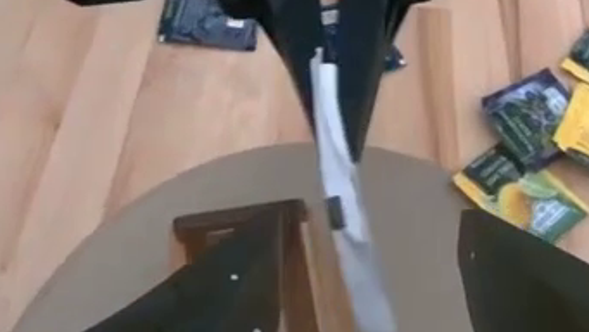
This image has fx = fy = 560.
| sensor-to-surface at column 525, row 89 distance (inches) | 15.9 |
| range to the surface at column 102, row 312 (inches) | 13.2 |
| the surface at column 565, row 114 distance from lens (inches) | 15.4 |
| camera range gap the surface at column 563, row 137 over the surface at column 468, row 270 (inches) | 11.0 |
